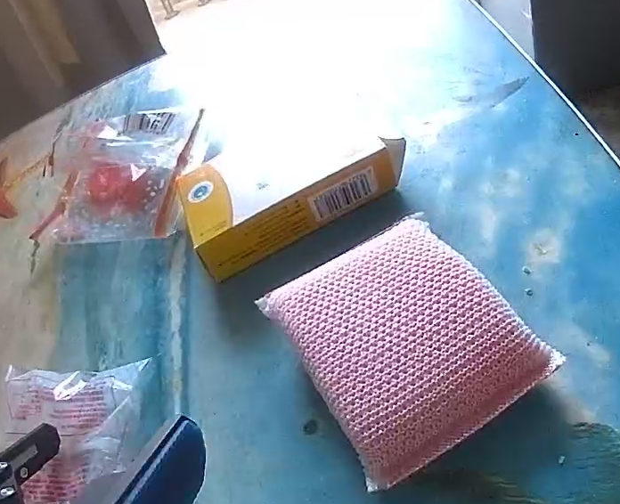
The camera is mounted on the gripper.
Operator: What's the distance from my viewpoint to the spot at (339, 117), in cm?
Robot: 31.9cm
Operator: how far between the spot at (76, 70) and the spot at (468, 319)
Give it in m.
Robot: 1.220m
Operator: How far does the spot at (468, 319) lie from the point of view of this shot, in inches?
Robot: 8.1in
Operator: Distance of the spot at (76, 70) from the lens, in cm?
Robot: 115.7cm
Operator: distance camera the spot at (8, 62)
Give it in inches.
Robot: 43.8in
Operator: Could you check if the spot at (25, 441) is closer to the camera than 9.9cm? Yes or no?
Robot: No
